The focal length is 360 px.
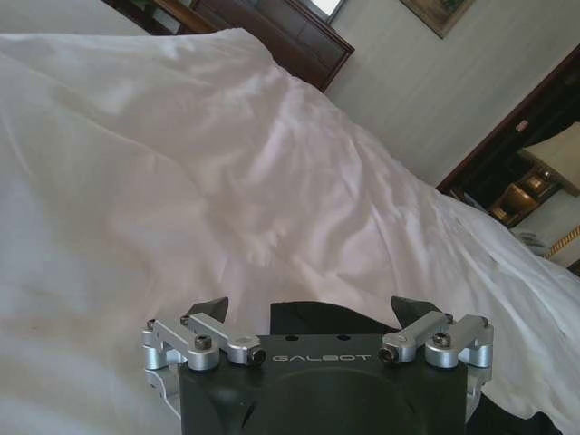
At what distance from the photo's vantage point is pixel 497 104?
318.8 centimetres

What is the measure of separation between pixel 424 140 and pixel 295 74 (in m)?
1.442

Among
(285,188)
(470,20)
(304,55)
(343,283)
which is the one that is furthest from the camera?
(470,20)

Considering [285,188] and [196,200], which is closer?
[196,200]

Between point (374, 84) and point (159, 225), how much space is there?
326.7 cm

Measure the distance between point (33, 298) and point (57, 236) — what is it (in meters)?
0.037

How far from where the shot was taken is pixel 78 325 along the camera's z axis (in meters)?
0.160

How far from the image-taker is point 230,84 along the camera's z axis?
644 mm

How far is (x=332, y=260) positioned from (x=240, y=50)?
2.486 feet

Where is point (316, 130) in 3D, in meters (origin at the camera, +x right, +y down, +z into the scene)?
(0.056, -0.202, 0.785)

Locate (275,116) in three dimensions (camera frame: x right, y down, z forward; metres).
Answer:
(-0.030, -0.203, 0.687)

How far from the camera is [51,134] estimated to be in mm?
218

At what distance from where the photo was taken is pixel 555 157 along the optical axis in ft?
6.781

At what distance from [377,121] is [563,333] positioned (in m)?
2.775

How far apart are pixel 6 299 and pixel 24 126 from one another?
11.2 centimetres

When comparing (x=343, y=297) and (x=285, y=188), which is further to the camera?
(x=285, y=188)

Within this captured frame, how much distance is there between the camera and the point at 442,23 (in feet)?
9.532

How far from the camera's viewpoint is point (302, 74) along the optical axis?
2.681 metres

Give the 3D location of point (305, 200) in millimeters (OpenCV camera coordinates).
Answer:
(19, -28, 476)

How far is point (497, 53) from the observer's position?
9.837 ft

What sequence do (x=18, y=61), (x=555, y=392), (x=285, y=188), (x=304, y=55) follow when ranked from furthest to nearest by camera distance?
(x=304, y=55)
(x=555, y=392)
(x=285, y=188)
(x=18, y=61)

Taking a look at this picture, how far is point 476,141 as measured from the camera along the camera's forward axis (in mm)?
3349

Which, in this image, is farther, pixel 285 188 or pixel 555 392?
pixel 555 392
